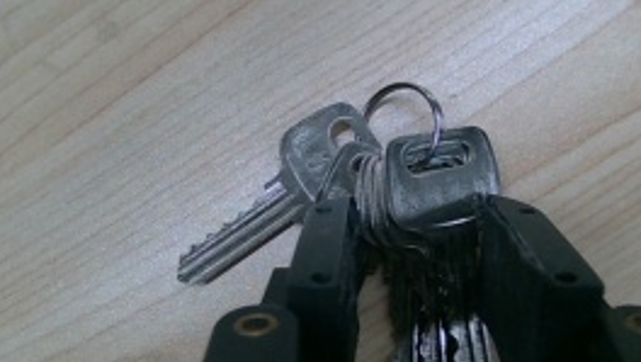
distance camera the spot at pixel (188,1)
[meters] Just the number. 0.124
How far into the scene is the spot at pixel (358,168), counting from the camera (meters)? Just the number. 0.096
the depth at the spot at pixel (35,176) (meters)? Just the number. 0.124
The spot at pixel (202,171) is how far from the camera (meters)? Just the number. 0.119
How far away does the spot at pixel (76,346) sit from the point where this was shot (meters)? Just the number. 0.118
